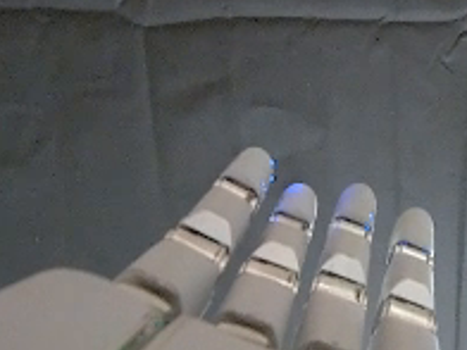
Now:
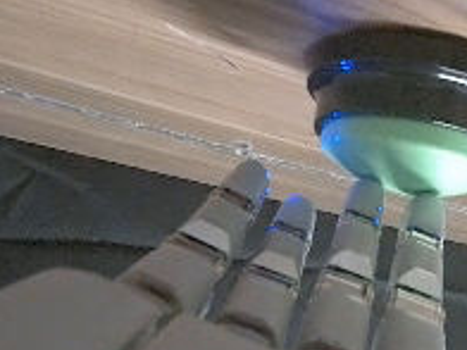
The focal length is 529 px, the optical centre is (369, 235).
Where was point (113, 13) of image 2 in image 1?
out of view
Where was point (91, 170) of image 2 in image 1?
out of view
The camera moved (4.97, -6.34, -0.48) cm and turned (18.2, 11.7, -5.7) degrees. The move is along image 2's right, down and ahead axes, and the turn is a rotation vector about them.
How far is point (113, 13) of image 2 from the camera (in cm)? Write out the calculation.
Match in image 1: out of view, so can't triangulate
Depth by eye ≈ 20.0 cm
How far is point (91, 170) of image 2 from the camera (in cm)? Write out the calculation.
Match in image 1: out of view, so can't triangulate
Depth by eye ≈ 61.4 cm
